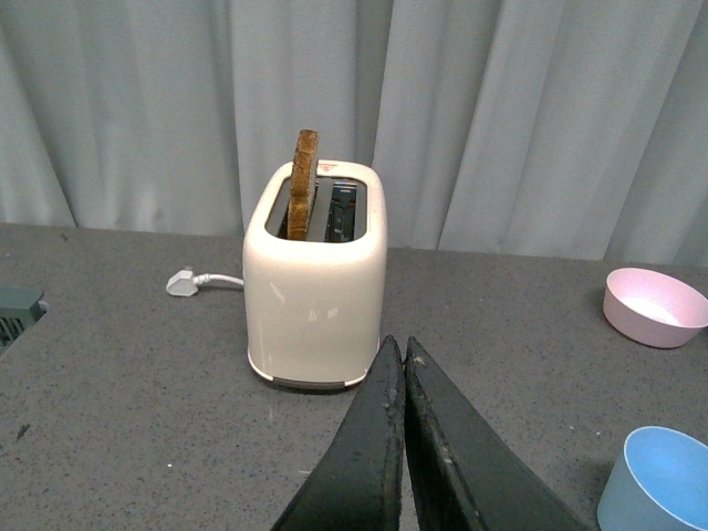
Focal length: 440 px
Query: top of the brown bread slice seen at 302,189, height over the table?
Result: ~23.2 centimetres
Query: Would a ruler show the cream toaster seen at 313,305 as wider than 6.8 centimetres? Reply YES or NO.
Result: YES
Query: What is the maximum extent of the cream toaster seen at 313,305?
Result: ~25.4 centimetres
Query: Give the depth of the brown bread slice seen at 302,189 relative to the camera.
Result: ~36.0 centimetres
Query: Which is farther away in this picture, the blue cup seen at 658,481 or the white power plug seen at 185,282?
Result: The white power plug
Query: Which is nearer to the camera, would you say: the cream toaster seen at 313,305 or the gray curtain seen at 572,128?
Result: The cream toaster
